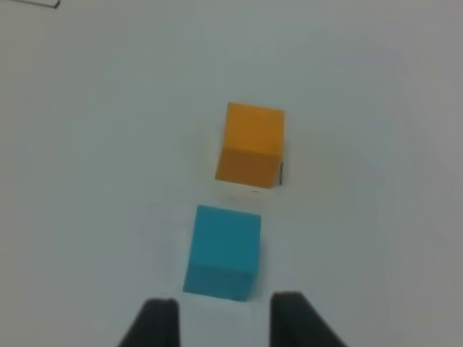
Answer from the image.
Q1. In the real world, how wide is the orange cube at <253, 143>, in cm?
A1. 4.1

Q2. For a two-finger grasp, how wide is the light blue cube at <224, 252>, in cm?
A2. 4.0

